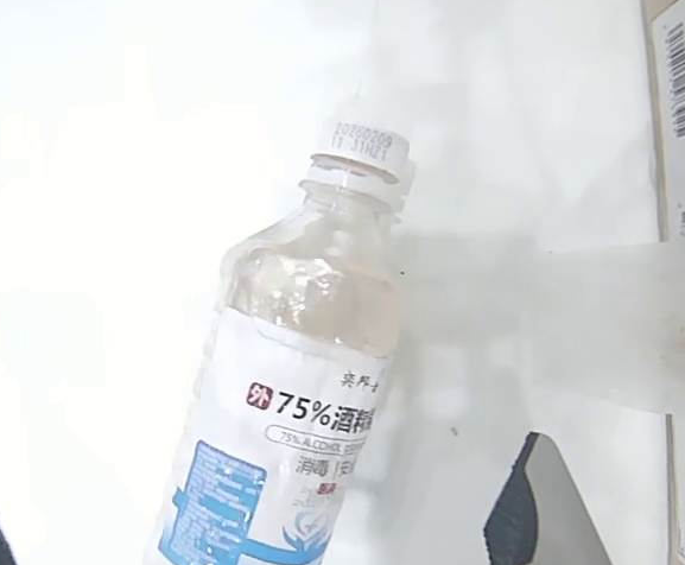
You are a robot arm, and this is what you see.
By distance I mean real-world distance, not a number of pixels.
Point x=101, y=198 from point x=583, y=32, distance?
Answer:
7.2 in
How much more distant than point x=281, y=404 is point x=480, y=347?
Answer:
2.5 in
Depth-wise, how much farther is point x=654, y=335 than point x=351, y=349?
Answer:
2.3 in
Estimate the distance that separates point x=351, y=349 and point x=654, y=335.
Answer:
5.0 in
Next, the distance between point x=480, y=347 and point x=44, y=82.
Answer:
7.8 in
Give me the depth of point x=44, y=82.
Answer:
8.8 in
